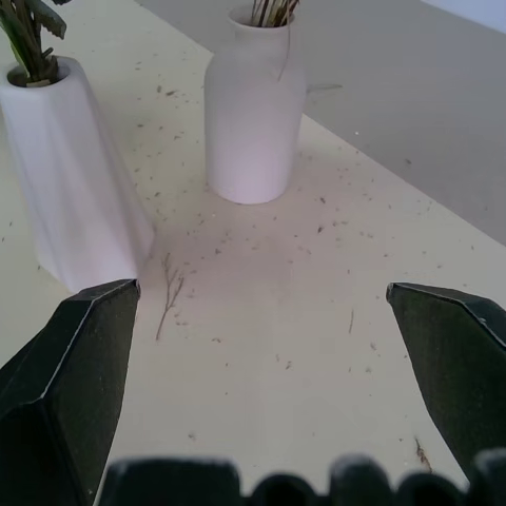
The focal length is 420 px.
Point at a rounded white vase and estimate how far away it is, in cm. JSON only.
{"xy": [256, 81], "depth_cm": 27.5}
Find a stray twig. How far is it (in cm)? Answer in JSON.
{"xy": [172, 276], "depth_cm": 30.3}
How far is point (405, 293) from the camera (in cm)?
9.9
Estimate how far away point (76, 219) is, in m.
0.241
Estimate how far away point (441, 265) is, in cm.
32.3
